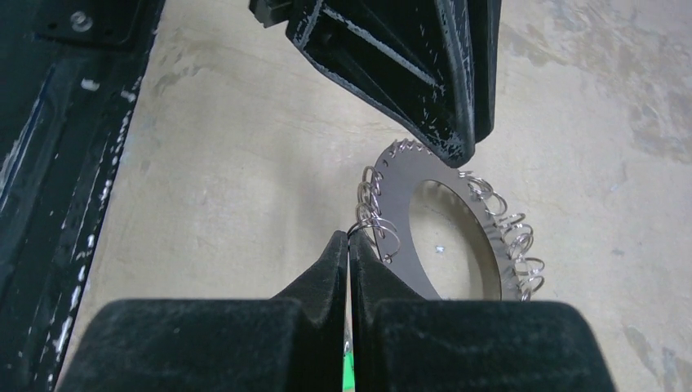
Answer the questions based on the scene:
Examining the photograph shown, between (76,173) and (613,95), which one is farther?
(613,95)

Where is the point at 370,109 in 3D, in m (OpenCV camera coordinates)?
(0.014, -0.073, 0.281)

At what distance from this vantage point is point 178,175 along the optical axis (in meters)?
0.250

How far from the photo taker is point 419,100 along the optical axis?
0.135m

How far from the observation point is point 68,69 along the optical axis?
0.261 m

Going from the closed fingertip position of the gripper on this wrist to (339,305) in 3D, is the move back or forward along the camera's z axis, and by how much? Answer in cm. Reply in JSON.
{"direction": "back", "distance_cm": 7.5}

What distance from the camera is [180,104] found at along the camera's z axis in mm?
267

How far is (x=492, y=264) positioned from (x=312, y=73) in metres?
0.202

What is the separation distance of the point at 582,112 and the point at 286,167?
25.3 cm

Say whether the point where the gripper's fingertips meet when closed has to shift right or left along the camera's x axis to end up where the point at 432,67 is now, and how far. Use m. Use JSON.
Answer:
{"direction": "right", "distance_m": 0.029}

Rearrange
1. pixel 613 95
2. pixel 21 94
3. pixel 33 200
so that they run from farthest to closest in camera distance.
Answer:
1. pixel 613 95
2. pixel 21 94
3. pixel 33 200

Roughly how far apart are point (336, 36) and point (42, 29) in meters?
0.267

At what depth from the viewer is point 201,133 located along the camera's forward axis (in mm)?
261

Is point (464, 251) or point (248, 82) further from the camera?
point (248, 82)

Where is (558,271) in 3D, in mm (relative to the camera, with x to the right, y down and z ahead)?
(148, 50, 253)

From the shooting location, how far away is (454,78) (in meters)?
0.121

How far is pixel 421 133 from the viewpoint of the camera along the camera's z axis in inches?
5.66

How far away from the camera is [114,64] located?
269mm

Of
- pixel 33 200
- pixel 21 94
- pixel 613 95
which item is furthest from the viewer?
pixel 613 95

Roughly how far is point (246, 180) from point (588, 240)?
257 millimetres

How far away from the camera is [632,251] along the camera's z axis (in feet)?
0.864

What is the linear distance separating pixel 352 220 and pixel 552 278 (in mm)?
148

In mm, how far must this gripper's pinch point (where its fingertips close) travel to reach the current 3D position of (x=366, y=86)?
62

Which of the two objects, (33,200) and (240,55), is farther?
(240,55)

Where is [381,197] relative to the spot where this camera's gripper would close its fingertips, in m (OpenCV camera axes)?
(0.015, -0.017, 0.020)

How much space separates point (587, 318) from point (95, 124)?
37.5 cm

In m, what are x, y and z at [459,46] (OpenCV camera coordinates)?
(0.035, -0.051, 0.115)
